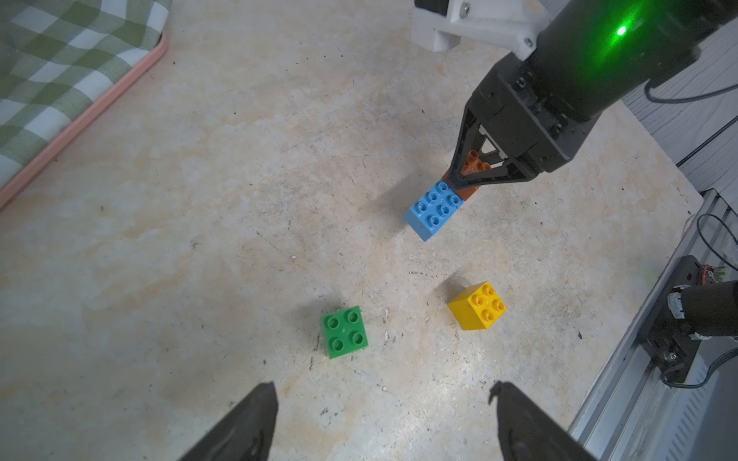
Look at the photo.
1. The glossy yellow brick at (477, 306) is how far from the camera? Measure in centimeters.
24.0 cm.
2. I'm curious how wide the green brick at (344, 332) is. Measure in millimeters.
About 31 mm.
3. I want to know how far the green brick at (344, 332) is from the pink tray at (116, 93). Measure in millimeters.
About 292 mm apart.
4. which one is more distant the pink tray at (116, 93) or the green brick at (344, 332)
Farther: the pink tray
